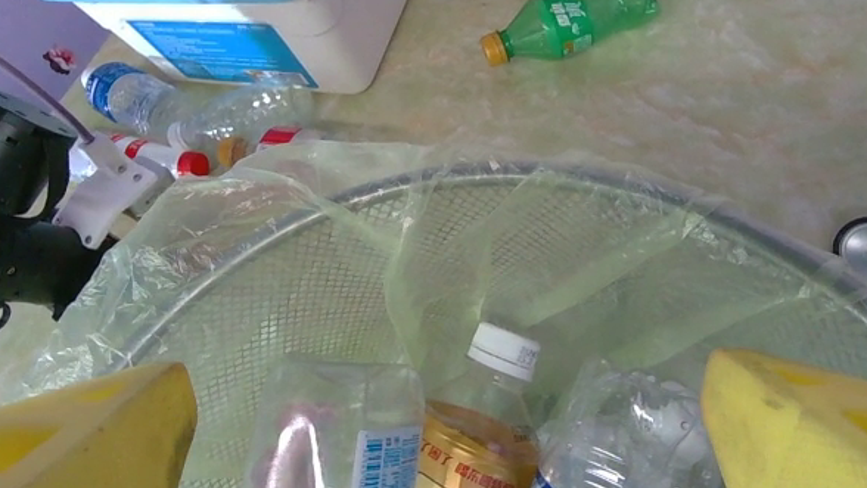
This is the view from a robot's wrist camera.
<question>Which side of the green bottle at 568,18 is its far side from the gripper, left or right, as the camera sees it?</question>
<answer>right</answer>
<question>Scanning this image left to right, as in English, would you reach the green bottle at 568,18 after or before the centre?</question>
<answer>after</answer>
